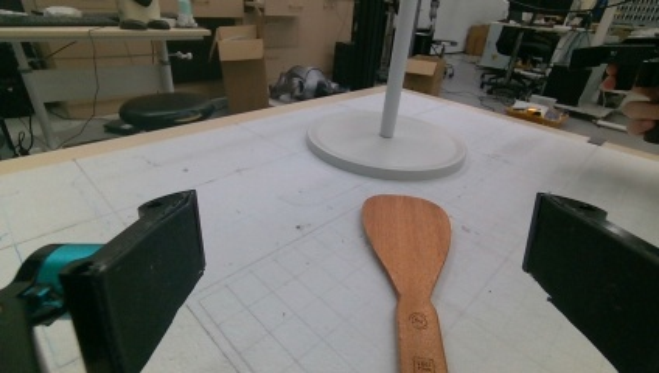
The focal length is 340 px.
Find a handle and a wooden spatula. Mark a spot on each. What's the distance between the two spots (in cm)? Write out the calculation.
Handle: pixel (421, 356), depth ≈ 18.1 cm
Wooden spatula: pixel (406, 223), depth ≈ 28.7 cm
Difference in the image plane ≈ 6.3 cm
Depth difference = 28.7 - 18.1 = 10.6 cm
Distance = √(difference in the image plane² + depth difference²) = √(6.3² + 10.6²) = 12.3 cm
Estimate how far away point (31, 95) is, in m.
1.55
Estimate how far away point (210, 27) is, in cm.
255.6
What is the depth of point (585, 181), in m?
0.40
